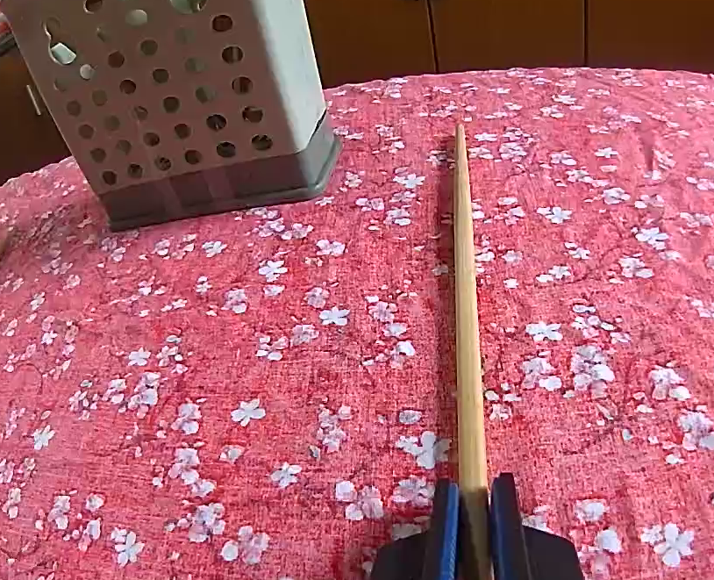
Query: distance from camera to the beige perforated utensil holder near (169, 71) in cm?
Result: Approx. 20.4 cm.
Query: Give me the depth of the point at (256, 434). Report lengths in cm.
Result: Approx. 15.0 cm.
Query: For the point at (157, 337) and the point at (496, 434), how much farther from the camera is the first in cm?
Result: Approx. 6.2 cm.
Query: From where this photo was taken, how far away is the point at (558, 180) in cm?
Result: Approx. 21.1 cm.
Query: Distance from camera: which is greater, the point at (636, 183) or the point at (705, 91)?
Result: The point at (705, 91).
